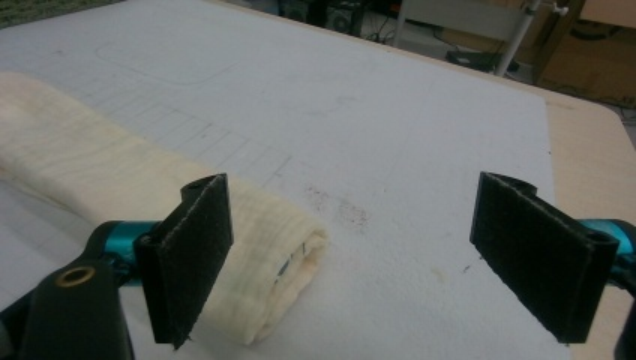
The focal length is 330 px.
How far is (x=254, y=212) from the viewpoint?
18.4cm

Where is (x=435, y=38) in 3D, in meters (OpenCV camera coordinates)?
(0.904, -1.081, 2.483)

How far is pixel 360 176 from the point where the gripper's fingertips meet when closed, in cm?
13.9

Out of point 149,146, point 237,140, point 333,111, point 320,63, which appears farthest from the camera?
point 320,63

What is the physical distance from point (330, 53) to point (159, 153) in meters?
0.270

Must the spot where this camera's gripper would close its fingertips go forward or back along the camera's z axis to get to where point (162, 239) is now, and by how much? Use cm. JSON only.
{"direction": "back", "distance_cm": 4.3}

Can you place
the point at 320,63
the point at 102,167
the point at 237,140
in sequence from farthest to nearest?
the point at 320,63
the point at 237,140
the point at 102,167

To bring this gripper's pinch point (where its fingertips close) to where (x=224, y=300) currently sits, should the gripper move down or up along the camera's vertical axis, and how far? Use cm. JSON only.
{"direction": "down", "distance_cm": 4.9}

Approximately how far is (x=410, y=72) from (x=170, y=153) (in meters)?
0.296

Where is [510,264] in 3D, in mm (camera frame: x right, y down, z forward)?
(52, 23, 88)

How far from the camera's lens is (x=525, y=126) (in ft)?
1.080

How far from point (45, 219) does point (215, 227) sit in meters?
0.162

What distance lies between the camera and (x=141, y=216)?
7.00 inches

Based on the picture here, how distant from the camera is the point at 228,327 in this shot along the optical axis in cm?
14.0

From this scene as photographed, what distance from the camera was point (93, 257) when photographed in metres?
0.073

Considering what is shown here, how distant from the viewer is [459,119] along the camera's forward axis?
326mm

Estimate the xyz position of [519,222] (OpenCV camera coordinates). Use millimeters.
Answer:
(53, 11, 85)

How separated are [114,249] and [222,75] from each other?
0.302m

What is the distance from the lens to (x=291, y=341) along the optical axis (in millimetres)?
158

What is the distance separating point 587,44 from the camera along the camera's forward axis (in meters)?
1.780

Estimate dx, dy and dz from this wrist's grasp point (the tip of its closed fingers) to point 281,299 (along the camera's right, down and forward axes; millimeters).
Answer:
(-27, 55, 54)

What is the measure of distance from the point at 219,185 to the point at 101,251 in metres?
0.039

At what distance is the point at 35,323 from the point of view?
58 millimetres

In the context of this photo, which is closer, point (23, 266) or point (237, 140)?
point (23, 266)

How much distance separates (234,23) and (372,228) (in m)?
0.385
